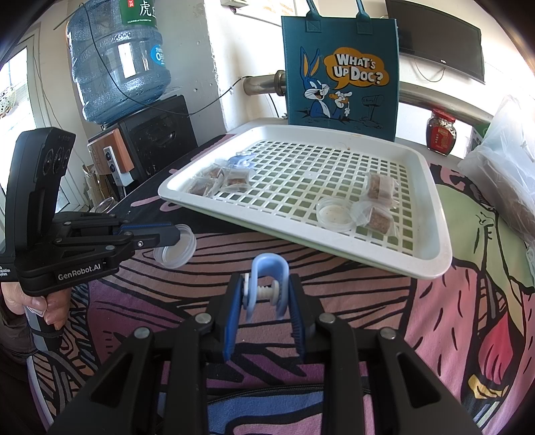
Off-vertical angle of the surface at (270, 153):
90 degrees
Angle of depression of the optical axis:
40 degrees
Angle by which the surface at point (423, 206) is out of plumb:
19 degrees
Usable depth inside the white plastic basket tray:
1 inch
